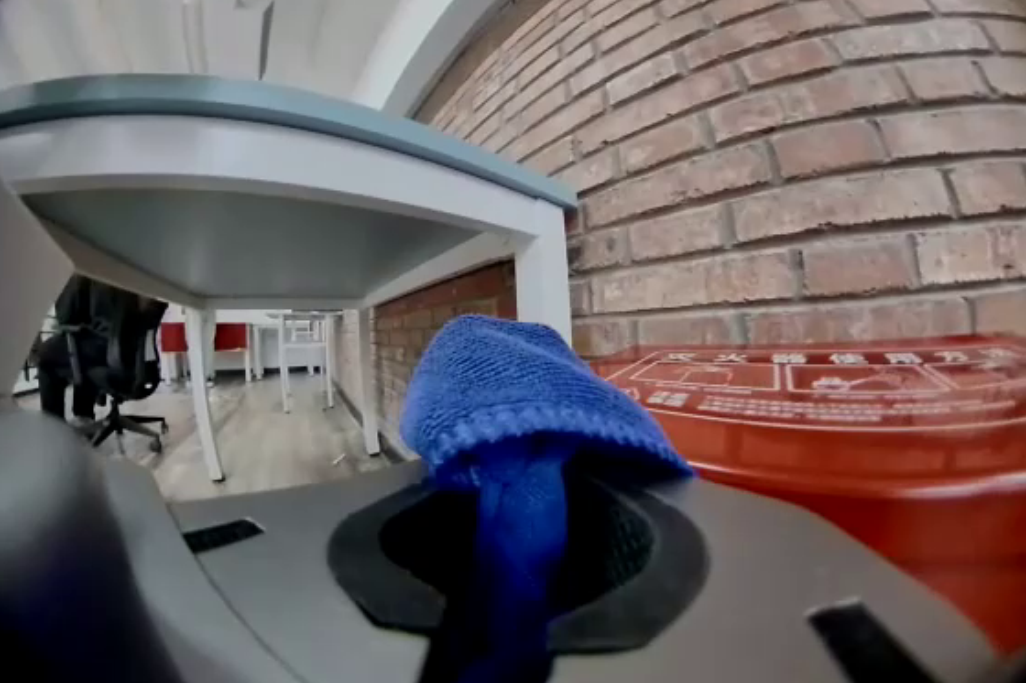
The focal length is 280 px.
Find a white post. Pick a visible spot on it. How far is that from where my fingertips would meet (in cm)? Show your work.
Where the fingertips would meet: at (504, 441), depth ≈ 10.7 cm
White post: at (543, 273), depth ≈ 33.6 cm
Forward = object depth - fingertip depth = 33.6 - 10.7 = 22.9 cm
Right of the fingertips ≈ 3.3 cm
Down from the fingertips ≈ -9.8 cm
Total distance = √(forward² + right² + down²) = √(22.9² + 3.3² + (-9.8)²) = 25.1 cm
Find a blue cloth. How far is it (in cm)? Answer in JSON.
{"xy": [502, 403], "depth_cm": 6.7}
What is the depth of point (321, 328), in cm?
200.6
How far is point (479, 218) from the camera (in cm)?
27.6
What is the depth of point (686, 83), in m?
0.261
